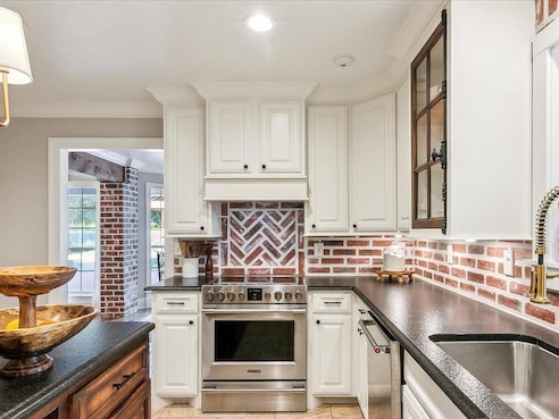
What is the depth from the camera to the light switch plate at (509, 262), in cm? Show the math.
Opposite edges: (508, 249), (508, 276)
True size across the line of sight ≈ 12.4 cm
Size in pixels = 276 − 249 = 27 px
Focal length ≈ 390 px
Distance = focal length × true size ÷ size in pixels = 390 × 12.4 ÷ 27 = 179.1 cm
